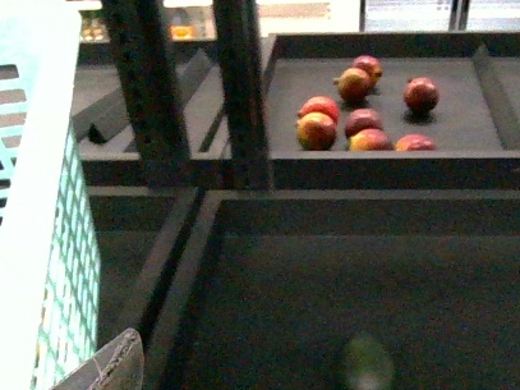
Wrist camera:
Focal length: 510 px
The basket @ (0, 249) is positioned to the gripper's left.
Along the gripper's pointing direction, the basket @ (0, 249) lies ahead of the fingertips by 0.09 m.
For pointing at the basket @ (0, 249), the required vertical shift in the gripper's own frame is down.
